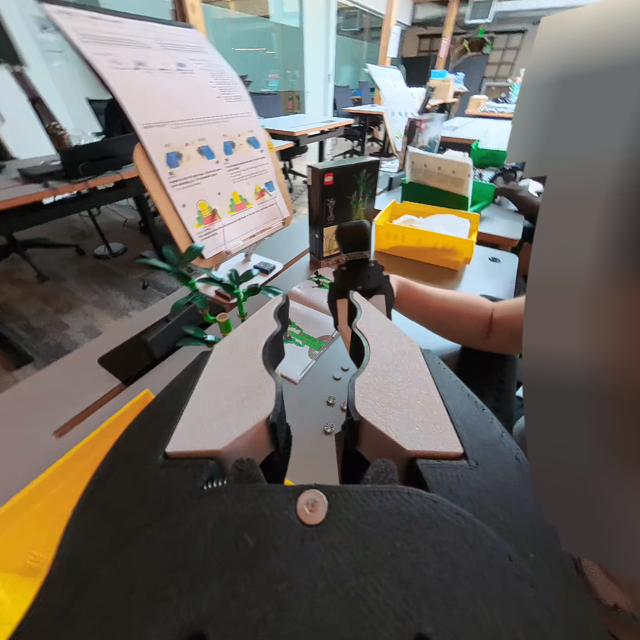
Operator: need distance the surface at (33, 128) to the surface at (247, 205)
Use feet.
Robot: 13.7 feet
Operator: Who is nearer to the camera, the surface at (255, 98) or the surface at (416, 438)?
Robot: the surface at (416, 438)
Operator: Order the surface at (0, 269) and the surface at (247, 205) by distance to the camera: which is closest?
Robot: the surface at (247, 205)
